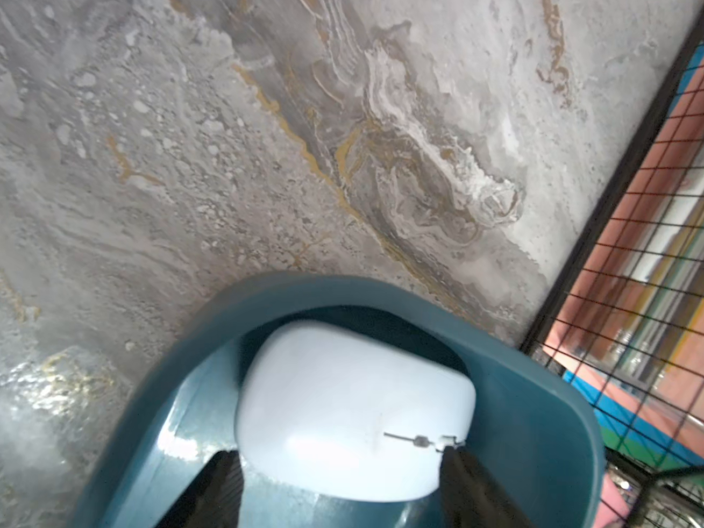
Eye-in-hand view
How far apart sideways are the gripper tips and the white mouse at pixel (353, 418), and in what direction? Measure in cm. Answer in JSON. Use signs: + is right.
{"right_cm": 0.5}
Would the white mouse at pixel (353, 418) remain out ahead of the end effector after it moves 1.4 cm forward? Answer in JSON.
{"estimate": true}
